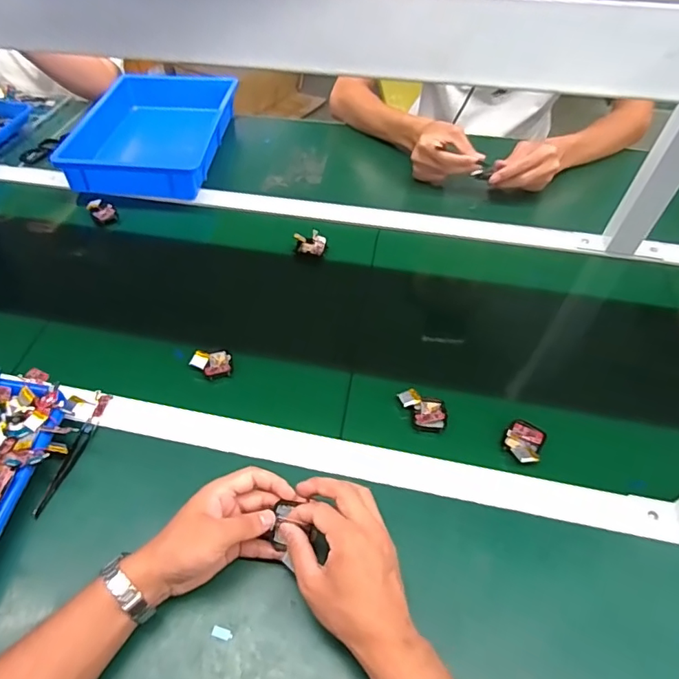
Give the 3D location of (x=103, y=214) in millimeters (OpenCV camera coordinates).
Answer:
(-374, -196, 762)

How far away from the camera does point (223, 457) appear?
0.518 meters

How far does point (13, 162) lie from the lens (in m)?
0.884

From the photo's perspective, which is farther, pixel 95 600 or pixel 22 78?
pixel 22 78

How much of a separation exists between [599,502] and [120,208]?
752mm

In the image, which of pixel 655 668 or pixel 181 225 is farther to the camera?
pixel 181 225

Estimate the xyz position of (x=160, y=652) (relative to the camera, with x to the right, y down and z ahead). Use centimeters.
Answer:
(-15.0, 26.3, 38.4)

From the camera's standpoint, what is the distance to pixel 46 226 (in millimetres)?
1088

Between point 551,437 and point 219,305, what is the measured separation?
42.63 inches

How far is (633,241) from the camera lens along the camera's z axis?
0.752 m

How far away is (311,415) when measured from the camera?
0.573 m

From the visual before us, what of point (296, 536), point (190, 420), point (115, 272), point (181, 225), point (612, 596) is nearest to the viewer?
point (296, 536)

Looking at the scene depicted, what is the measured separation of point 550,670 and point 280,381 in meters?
0.372

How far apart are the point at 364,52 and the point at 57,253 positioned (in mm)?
1349

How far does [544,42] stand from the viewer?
25.9 cm

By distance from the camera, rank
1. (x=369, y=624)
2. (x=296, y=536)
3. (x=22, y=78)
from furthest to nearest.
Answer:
(x=22, y=78)
(x=296, y=536)
(x=369, y=624)

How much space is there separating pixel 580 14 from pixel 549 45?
0.049ft

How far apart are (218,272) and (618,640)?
4.029 feet

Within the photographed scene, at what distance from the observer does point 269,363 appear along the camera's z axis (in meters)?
0.595

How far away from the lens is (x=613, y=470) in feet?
1.746

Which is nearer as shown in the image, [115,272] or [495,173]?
[495,173]

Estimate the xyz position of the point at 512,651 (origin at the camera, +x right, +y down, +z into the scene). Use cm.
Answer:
(14.3, 26.1, 41.8)

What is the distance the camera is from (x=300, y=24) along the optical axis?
26.9cm
